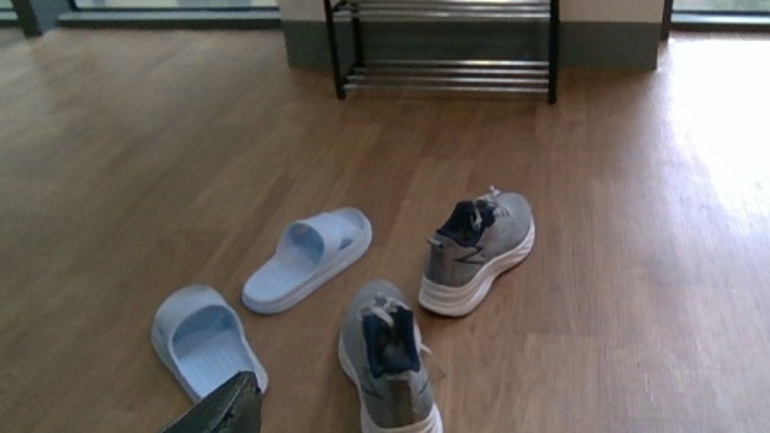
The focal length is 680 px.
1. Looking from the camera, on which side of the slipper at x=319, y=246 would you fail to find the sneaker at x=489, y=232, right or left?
left
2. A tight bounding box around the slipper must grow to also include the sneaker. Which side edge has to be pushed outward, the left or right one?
right
